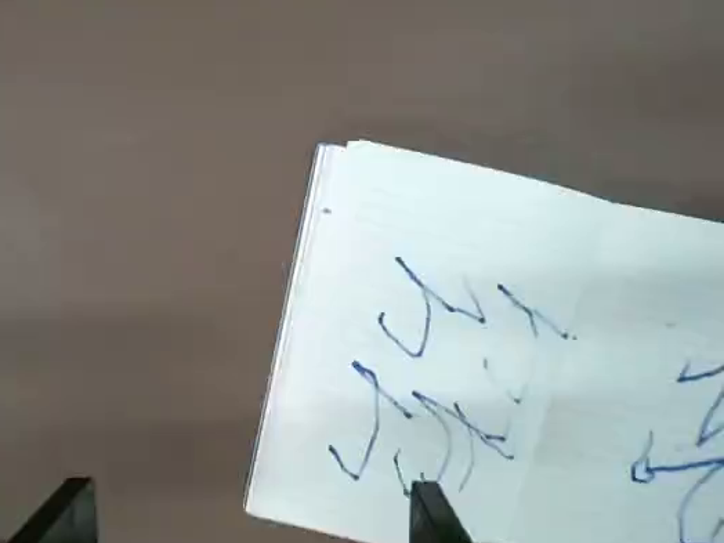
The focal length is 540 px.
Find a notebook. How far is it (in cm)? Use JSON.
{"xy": [505, 337], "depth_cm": 28.3}
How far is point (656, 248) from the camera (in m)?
0.273
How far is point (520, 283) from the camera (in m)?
0.279
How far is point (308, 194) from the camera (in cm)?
28.4
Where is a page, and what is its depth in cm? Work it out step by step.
Location: (442, 272)
Endpoints: (284, 321), (550, 386)
Size in the image = sqrt((550 - 284)^2 + (386 - 321)^2) = 274 px
True size ≈ 14.6 cm
Depth = focal length * true size / size in the image = 540 * 14.6 / 274 = 28.8 cm
